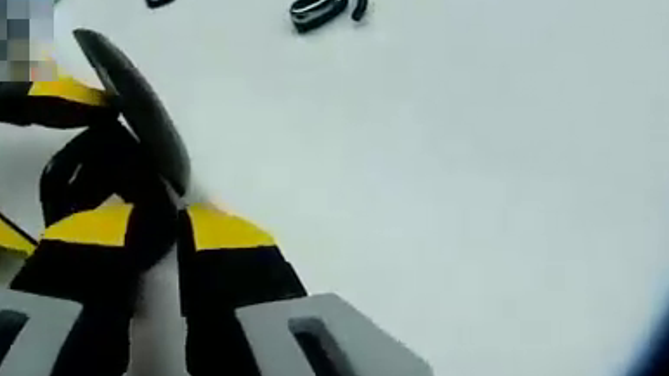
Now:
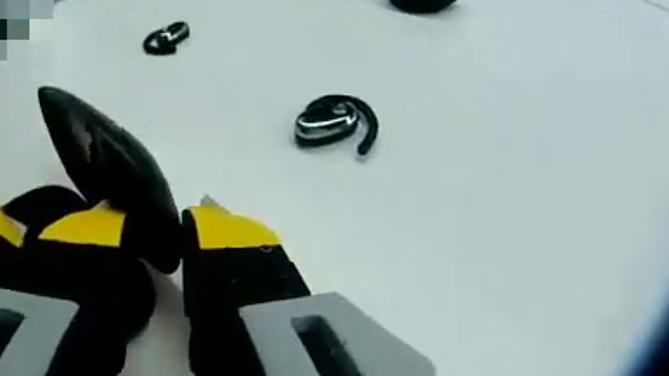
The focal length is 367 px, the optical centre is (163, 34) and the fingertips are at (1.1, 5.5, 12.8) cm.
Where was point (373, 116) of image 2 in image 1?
out of view
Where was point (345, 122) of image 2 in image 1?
out of view
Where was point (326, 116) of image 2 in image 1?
out of view
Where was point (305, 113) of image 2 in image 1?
[298, 2]
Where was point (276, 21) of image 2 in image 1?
out of view
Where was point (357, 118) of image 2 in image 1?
out of view
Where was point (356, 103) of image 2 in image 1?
out of view
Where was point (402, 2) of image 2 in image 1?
out of view
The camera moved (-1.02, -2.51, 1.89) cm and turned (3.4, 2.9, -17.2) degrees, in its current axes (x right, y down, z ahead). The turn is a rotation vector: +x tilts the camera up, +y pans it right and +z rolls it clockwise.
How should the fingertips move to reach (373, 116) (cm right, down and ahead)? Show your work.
Match in image 1: out of view, so can't triangulate
Depth ≈ 15.7 cm
Right of the camera ≈ 10.4 cm
Down from the camera ≈ 4.1 cm
Offset = (right, down, depth) − fingertips = (10.4, 4.1, 15.7) − (1.1, 5.5, 12.8) = (9.3, -1.4, 2.9) cm
Between the fingers? no
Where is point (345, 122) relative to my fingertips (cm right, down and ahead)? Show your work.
Match in image 1: out of view, so can't triangulate
Depth ≈ 15.9 cm
Right of the camera ≈ 8.8 cm
Down from the camera ≈ 4.3 cm
Offset = (right, down, depth) − fingertips = (8.8, 4.3, 15.9) − (1.1, 5.5, 12.8) = (7.7, -1.2, 3.1) cm
Between the fingers? no
